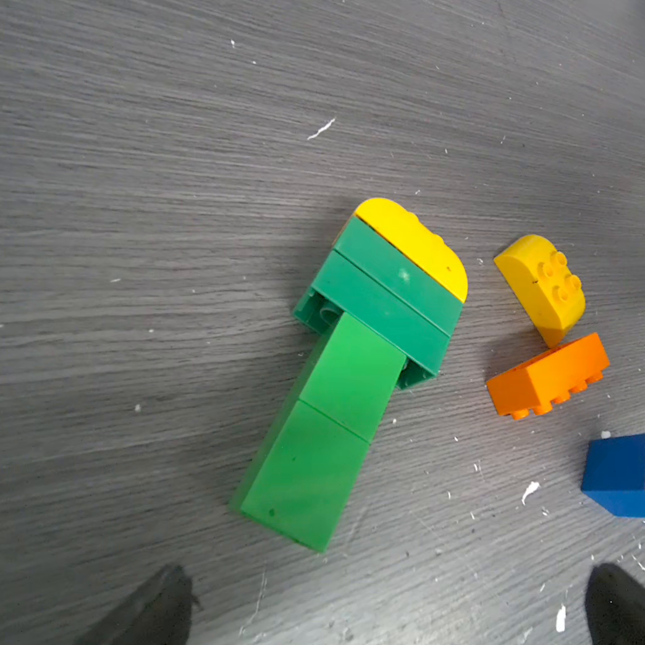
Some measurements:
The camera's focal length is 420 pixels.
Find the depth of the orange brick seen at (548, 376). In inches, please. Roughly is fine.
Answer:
8 in
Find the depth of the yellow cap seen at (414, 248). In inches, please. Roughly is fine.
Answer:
7 in
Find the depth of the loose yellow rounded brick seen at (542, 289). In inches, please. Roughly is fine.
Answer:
9 in
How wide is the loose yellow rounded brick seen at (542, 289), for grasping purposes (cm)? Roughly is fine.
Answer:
3 cm
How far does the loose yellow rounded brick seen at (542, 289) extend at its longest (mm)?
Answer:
58 mm
